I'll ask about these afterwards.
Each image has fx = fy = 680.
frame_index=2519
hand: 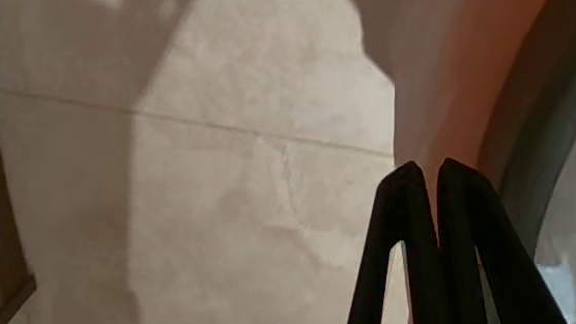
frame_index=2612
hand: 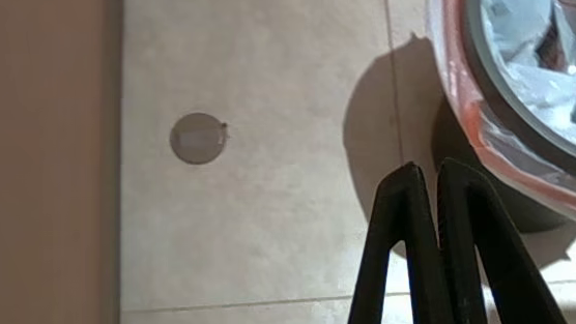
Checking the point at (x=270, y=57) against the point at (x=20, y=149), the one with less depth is the point at (x=20, y=149).
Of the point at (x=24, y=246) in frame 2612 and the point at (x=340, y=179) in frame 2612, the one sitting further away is the point at (x=340, y=179) in frame 2612.
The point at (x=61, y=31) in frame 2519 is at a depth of 0.477 m.
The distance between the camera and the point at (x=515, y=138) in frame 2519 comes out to 0.109 m.
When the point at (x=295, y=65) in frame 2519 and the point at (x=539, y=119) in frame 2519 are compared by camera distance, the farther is the point at (x=295, y=65) in frame 2519.
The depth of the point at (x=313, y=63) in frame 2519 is 0.446 m.
